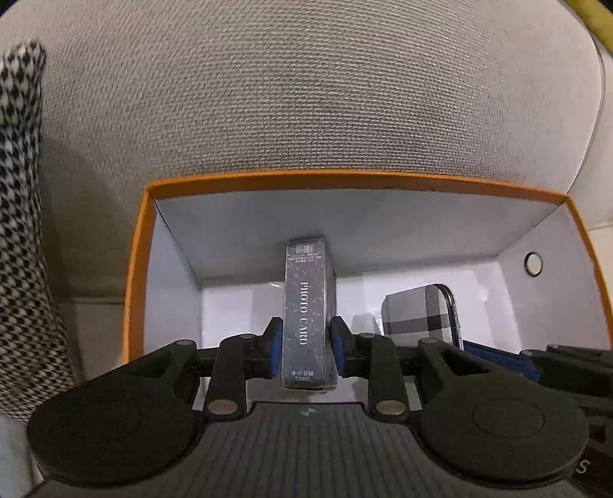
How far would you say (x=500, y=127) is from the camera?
0.156 m

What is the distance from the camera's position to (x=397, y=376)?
0.072m

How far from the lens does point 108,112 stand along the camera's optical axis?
9.8cm

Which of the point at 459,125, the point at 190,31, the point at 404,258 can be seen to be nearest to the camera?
the point at 190,31

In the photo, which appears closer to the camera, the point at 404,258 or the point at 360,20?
the point at 360,20

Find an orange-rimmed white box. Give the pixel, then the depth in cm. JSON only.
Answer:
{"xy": [345, 180], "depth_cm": 12.4}

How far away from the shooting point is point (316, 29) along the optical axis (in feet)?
0.330

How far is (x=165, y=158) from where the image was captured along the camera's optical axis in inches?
5.03

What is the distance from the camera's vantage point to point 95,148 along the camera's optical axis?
0.107 metres

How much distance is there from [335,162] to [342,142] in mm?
13

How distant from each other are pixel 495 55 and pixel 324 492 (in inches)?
8.59

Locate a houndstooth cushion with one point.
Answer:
(23, 230)

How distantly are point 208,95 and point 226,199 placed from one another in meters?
0.052

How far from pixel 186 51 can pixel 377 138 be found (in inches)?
4.44

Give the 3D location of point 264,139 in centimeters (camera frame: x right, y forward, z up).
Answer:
(-2.5, 13.7, 5.9)

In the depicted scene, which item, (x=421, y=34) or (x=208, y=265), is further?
(x=208, y=265)

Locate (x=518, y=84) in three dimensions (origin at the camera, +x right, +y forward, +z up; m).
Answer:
(0.147, 0.132, 0.120)

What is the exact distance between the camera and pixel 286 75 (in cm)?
11.5

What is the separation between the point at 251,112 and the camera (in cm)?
12.4

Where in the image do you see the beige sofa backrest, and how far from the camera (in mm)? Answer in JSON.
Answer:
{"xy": [307, 95], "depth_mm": 124}
